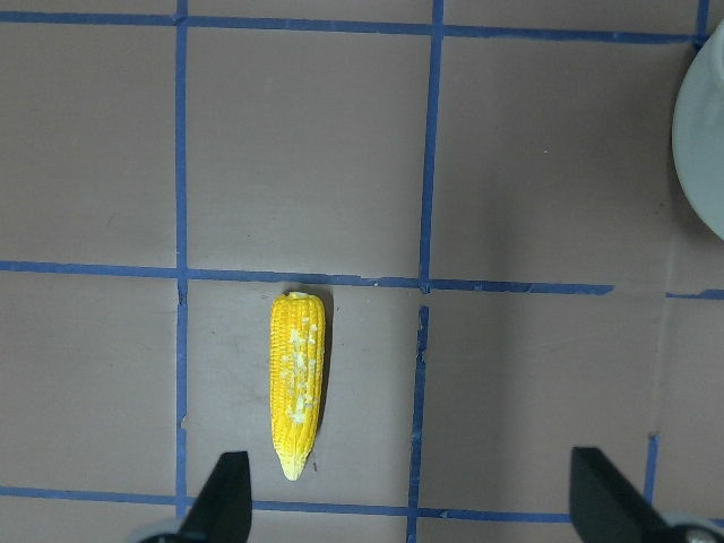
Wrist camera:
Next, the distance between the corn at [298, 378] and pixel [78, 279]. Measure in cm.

~24 cm

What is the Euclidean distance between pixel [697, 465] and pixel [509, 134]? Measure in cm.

~39 cm

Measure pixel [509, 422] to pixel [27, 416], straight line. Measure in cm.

~49 cm

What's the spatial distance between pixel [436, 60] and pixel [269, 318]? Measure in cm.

~29 cm

